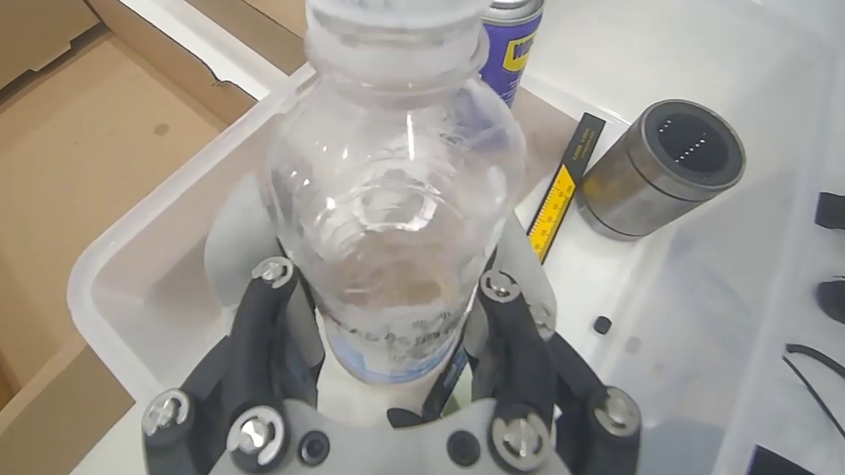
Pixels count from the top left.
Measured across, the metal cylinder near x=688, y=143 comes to 2 in.
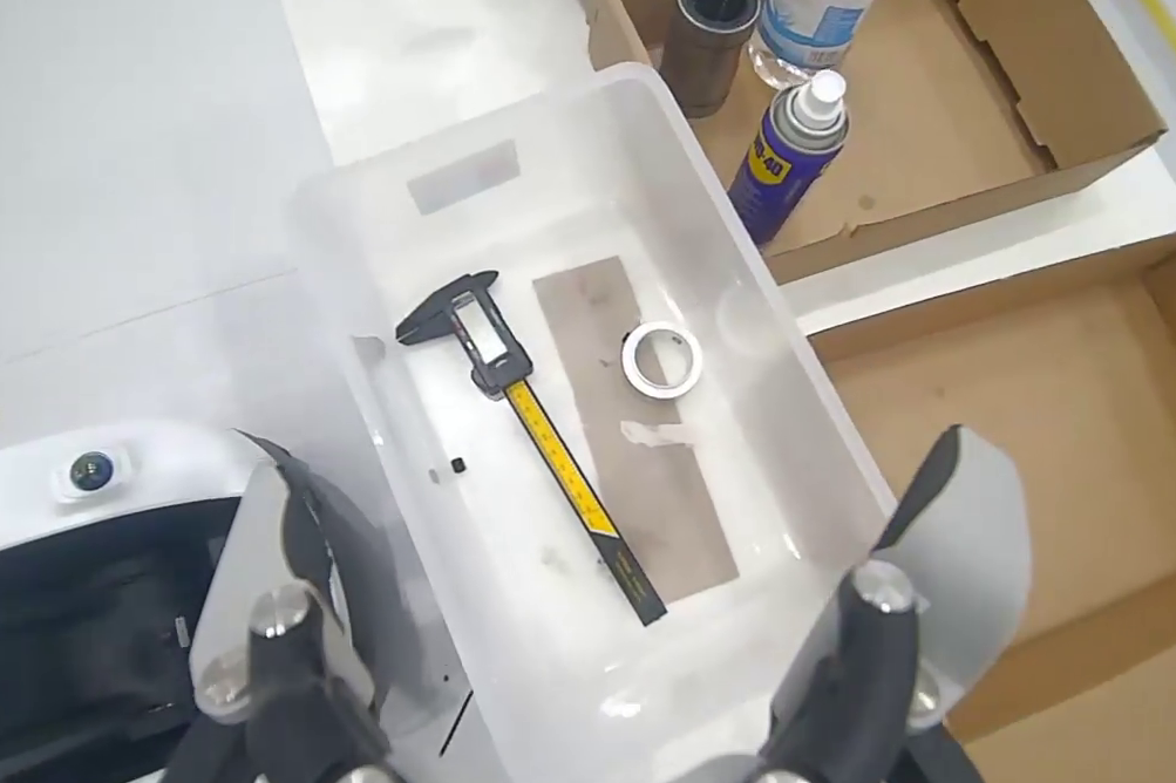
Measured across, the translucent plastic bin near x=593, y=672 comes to 8 in.
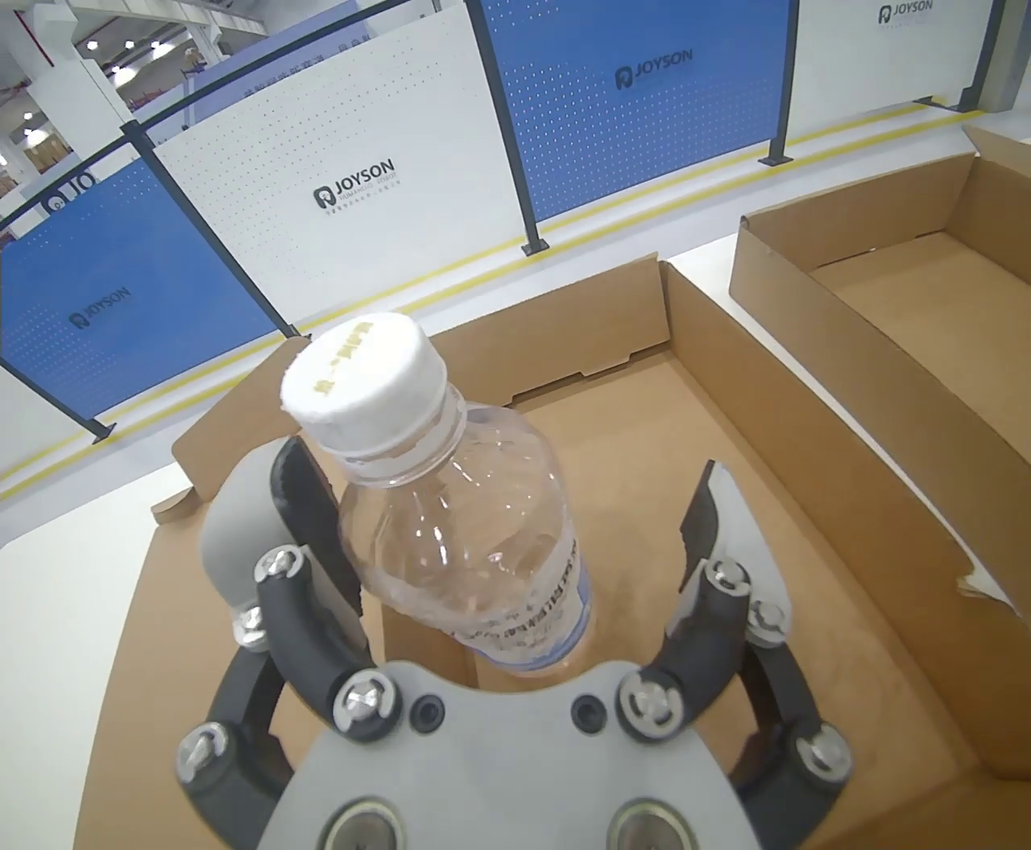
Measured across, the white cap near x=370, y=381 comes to 1 in.
